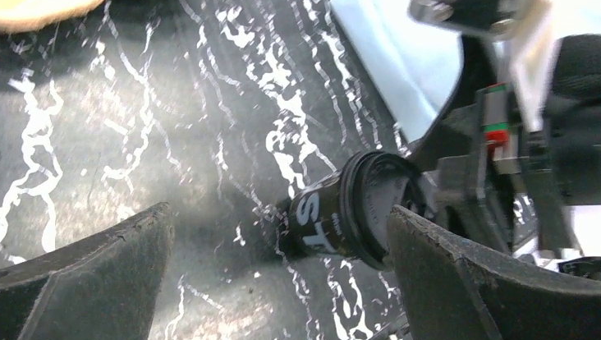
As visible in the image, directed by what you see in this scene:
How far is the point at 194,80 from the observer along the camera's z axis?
0.309 meters

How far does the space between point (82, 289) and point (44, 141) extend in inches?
7.77

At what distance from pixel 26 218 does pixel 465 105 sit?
281 millimetres

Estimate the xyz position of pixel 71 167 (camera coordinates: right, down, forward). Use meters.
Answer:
(-0.157, -0.002, 0.234)

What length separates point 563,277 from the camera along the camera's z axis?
7.8cm

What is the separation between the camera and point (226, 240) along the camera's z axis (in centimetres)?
28.5

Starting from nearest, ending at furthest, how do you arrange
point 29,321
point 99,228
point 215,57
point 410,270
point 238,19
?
point 29,321 < point 410,270 < point 99,228 < point 215,57 < point 238,19

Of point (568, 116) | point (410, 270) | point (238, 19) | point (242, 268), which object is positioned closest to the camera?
point (410, 270)

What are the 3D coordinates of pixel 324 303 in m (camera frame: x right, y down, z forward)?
(0.022, 0.121, 0.322)

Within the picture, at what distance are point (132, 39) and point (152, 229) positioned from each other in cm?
22.5

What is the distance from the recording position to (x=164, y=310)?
9.58 inches

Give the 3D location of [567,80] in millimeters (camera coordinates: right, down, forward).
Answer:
(114, -38, 156)

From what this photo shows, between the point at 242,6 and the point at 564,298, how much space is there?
378mm

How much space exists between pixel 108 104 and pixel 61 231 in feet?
0.321

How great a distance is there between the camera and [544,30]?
0.125m

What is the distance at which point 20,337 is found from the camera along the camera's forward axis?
0.061 meters

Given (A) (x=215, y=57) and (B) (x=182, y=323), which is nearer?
(B) (x=182, y=323)

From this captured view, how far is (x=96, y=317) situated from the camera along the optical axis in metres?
0.087

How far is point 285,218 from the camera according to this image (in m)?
0.324

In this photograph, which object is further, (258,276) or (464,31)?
(258,276)

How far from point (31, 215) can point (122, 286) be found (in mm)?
163

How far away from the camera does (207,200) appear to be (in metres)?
0.285

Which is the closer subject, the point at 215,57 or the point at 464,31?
the point at 464,31
